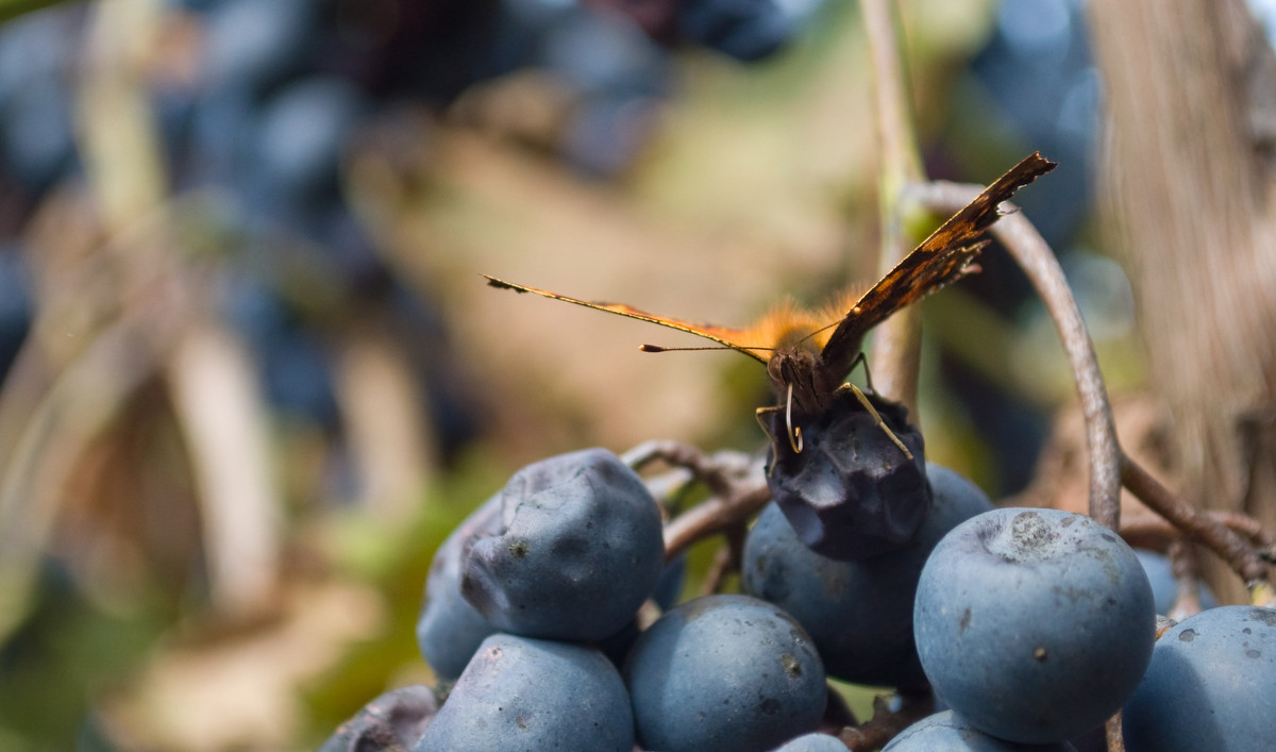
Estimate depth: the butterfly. around 11.5 cm
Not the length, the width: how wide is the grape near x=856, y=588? around 1.8 cm
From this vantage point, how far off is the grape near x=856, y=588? around 13.0 cm
